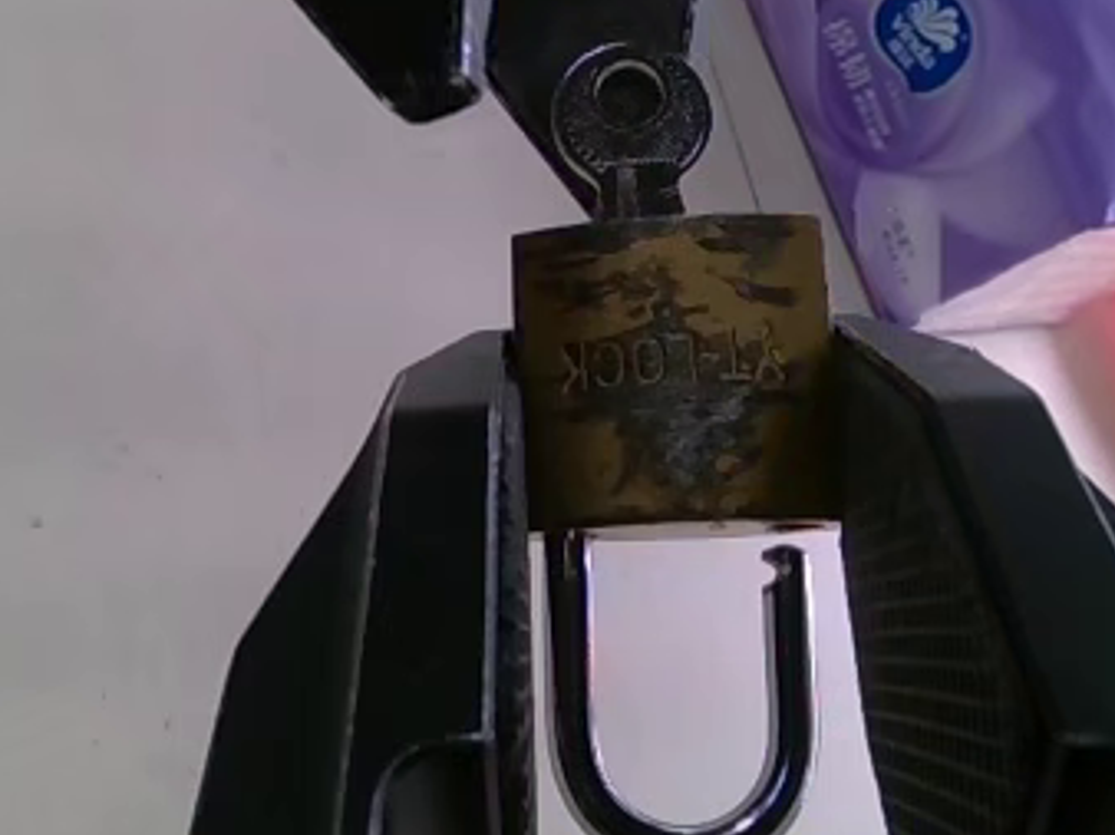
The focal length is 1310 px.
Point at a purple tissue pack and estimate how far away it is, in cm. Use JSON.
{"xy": [971, 54], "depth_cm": 32.8}
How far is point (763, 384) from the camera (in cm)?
9.4
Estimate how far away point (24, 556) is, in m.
0.181
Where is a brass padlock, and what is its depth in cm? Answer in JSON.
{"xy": [671, 334], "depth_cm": 9.5}
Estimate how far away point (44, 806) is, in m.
0.167
